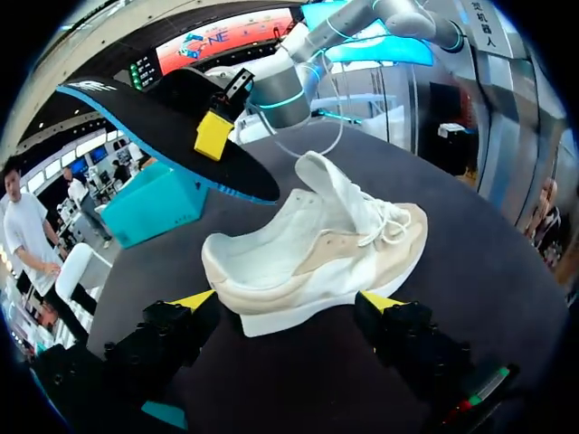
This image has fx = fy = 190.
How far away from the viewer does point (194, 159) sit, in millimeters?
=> 108
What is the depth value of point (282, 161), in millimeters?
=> 610
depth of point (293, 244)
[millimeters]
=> 219
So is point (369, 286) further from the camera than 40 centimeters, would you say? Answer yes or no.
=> no
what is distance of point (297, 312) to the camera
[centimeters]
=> 18.6
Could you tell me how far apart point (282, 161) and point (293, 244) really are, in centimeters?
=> 45.2
